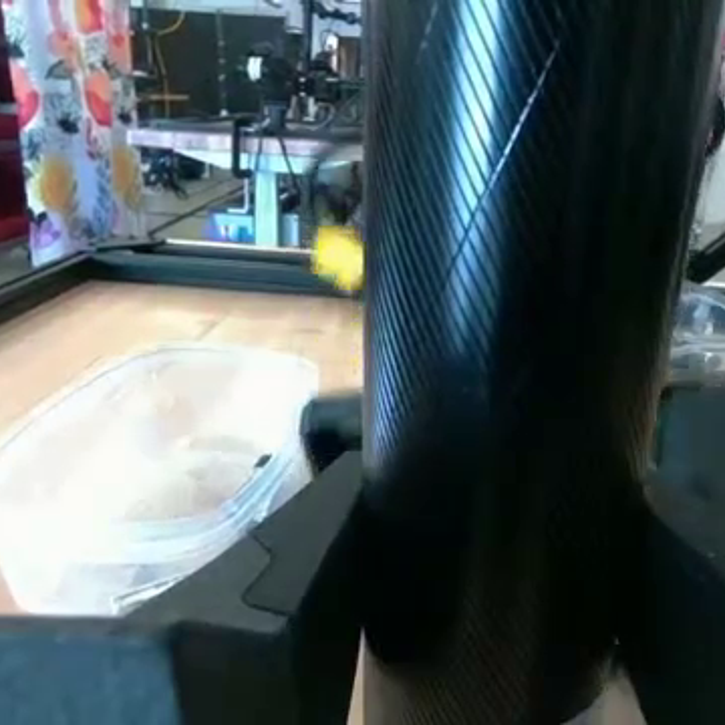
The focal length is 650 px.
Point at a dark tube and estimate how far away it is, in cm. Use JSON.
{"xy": [538, 121], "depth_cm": 6.4}
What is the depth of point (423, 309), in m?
0.073
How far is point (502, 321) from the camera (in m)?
0.070
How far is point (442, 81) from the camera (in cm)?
6.5
